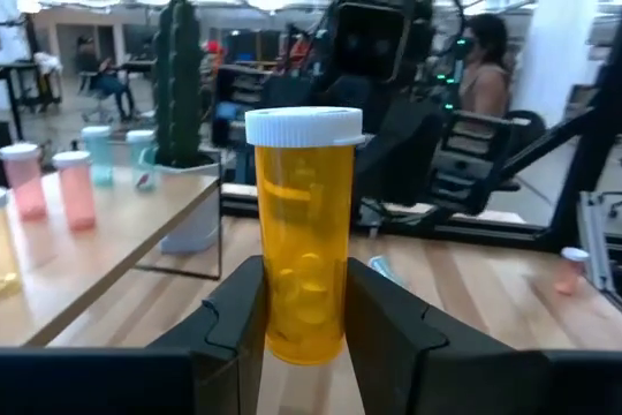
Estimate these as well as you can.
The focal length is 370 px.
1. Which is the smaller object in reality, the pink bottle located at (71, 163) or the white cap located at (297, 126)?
white cap
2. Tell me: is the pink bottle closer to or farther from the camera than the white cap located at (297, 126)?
farther
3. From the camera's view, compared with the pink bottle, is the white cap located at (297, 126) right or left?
right
